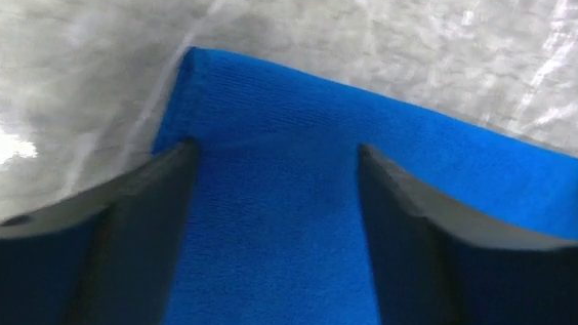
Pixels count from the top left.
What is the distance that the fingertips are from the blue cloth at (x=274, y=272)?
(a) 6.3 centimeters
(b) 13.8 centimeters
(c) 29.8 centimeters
a

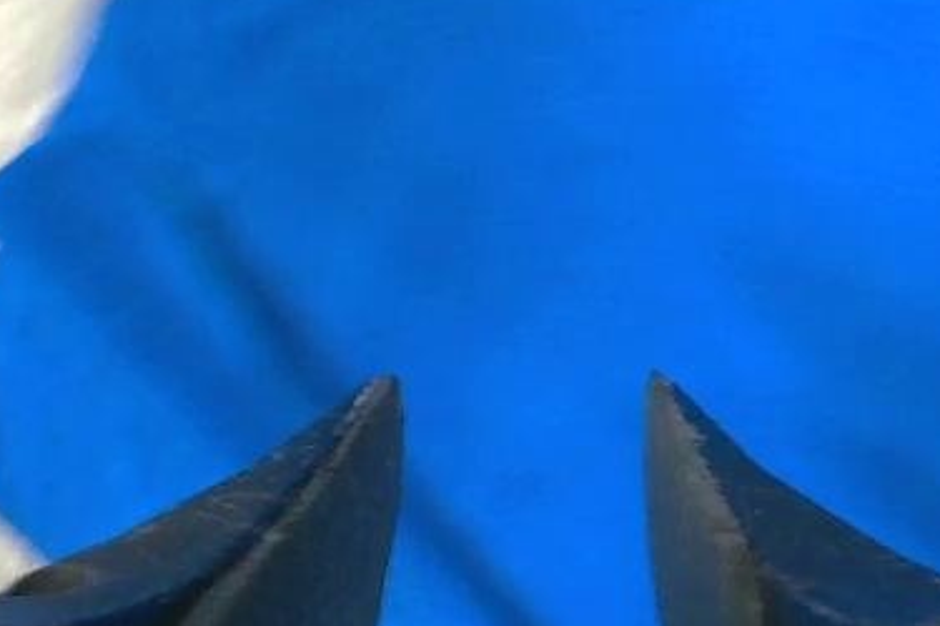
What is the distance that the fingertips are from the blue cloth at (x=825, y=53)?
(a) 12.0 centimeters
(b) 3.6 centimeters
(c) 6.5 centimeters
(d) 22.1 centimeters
a

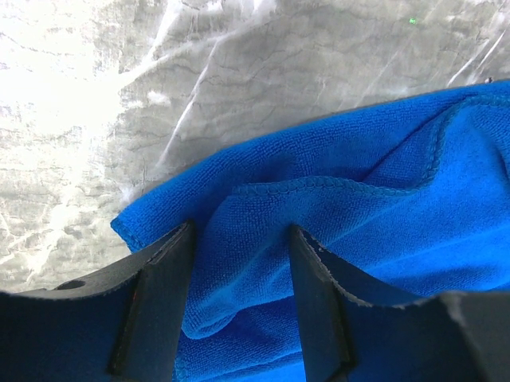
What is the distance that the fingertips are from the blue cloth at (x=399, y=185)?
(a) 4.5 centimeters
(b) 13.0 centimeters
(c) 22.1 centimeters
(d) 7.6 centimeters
d

